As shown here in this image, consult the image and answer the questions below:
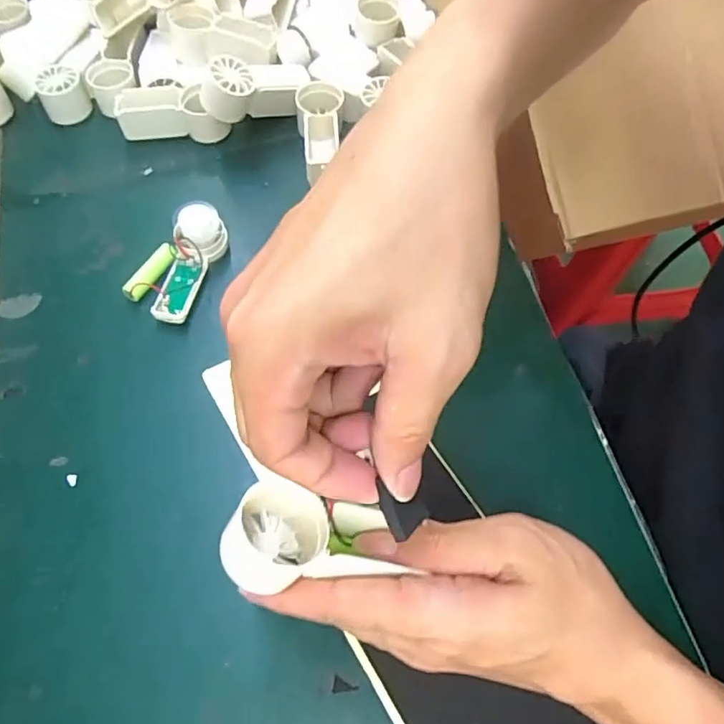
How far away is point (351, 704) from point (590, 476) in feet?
0.666

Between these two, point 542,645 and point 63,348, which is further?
point 63,348

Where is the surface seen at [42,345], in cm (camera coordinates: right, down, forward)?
(-23.1, -1.2, 39.2)

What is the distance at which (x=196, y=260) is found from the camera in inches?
16.36

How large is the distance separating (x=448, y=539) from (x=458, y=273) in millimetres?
121

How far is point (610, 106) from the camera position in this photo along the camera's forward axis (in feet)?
1.233

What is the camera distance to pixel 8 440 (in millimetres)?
357

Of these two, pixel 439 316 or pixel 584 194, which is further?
pixel 584 194

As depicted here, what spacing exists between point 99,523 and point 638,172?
1.400 ft

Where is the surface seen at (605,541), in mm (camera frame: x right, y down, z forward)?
(146, 109, 347)

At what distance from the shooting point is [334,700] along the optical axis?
11.80 inches

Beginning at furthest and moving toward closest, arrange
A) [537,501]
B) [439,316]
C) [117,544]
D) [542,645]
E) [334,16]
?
[334,16], [537,501], [117,544], [542,645], [439,316]

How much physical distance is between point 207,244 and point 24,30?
318 millimetres

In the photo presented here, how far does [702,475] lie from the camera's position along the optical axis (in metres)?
0.370

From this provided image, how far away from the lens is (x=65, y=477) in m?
0.346

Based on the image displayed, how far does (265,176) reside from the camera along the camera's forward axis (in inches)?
19.06

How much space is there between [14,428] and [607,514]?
38.9 cm

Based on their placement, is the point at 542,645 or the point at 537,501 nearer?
the point at 542,645

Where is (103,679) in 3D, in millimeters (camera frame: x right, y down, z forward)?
(-143, 175, 294)

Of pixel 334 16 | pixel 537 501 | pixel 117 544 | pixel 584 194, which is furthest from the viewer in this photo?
pixel 334 16

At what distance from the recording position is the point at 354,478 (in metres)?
0.203

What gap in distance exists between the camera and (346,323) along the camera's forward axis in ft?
0.540

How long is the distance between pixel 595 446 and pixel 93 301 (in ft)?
1.213
